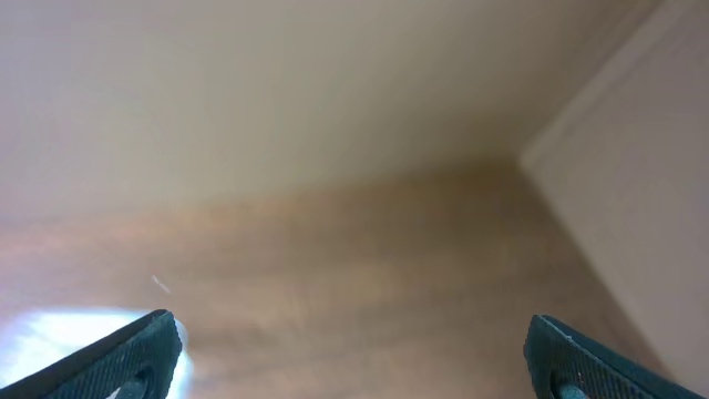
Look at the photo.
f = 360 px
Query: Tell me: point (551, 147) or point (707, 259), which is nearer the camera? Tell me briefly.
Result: Of the two, point (551, 147) and point (707, 259), the one nearest the camera is point (707, 259).
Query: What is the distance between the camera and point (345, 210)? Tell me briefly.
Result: The range from the camera to point (345, 210) is 22 in.
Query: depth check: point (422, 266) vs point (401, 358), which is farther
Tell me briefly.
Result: Between point (401, 358) and point (422, 266), the one that lies farther from the camera is point (422, 266).
